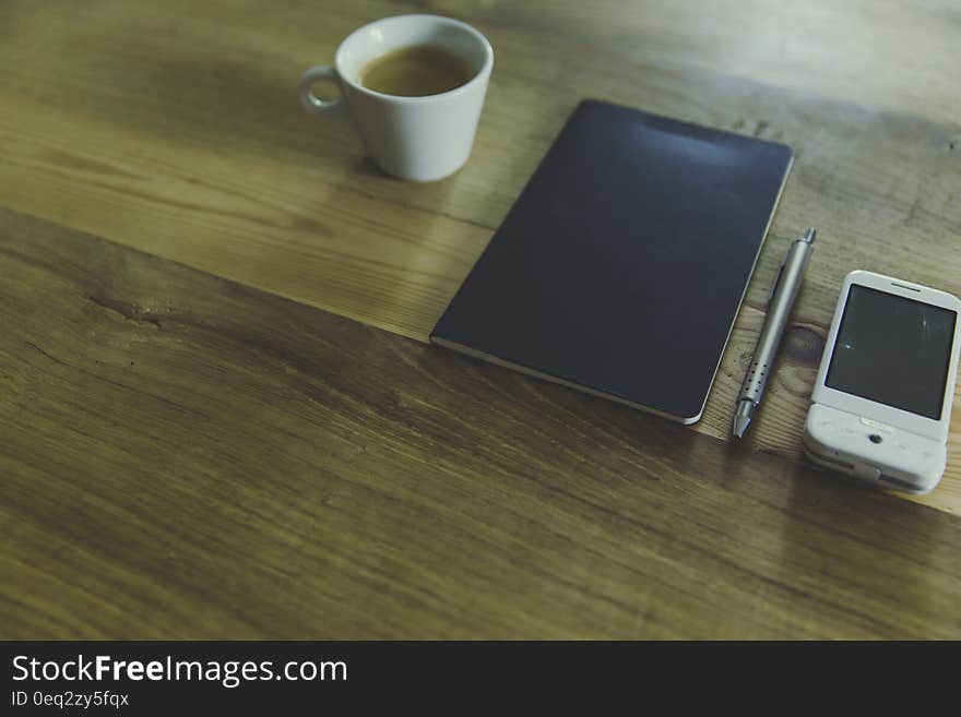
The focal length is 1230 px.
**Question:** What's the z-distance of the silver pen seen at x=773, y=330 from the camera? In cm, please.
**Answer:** 54.1 centimetres

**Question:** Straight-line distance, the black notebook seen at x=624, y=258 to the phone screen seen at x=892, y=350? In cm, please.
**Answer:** 12.7 centimetres

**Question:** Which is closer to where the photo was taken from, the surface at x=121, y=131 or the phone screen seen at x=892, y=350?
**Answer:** the phone screen seen at x=892, y=350

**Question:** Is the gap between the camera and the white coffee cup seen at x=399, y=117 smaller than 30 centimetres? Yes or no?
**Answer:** no

